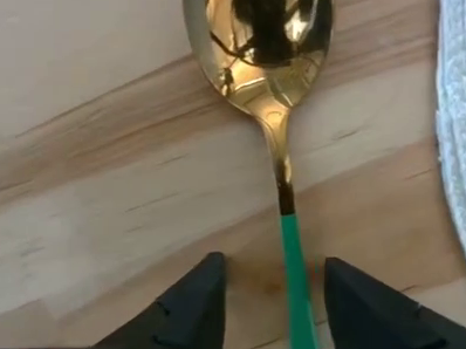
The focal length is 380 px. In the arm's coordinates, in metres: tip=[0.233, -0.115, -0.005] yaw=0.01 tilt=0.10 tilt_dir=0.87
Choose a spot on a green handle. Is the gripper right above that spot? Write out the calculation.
Green handle: pixel (294, 284)
Where the gripper would land: (278, 272)
Offset right in the picture ≈ 0.004 m
Offset up in the picture ≈ -0.001 m
Picture right, in the arm's axes = (cos(yaw), sin(yaw)) = (cos(0.01), sin(0.01)) = (1.000, 0.010)
Picture up, in the arm's axes = (-sin(yaw), cos(yaw)) = (-0.010, 1.000)
Move = offset right × picture right + offset up × picture up = 0.004 × (1.000, 0.010) + (-0.001) × (-0.010, 1.000) = (0.004, -0.001) m
Goal = tip + move = (0.233, -0.115) + (0.004, -0.001) = (0.237, -0.116) m
Distance to move = √(0.004² + (-0.001)²) = 0.004 m
Lined up (within 0.02 m)? 0.004 < 0.02, so yes
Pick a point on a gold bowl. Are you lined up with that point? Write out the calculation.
Gold bowl: pixel (264, 39)
Where the gripper would land: (278, 272)
Offset right in the picture ≈ -0.005 m
Offset up in the picture ≈ 0.061 m
Picture right, in the arm's axes = (cos(yaw), sin(yaw)) = (cos(0.01), sin(0.01)) = (1.000, 0.010)
Picture up, in the arm's axes = (-sin(yaw), cos(yaw)) = (-0.010, 1.000)
Move = offset right × picture right + offset up × picture up = -0.005 × (1.000, 0.010) + 0.061 × (-0.010, 1.000) = (-0.006, 0.061) m
Goal = tip + move = (0.233, -0.115) + (-0.006, 0.061) = (0.227, -0.054) m
Distance to move = √((-0.006)² + 0.061²) = 0.061 m
Lined up (within 0.02 m)? 0.061 ≥ 0.02, so no
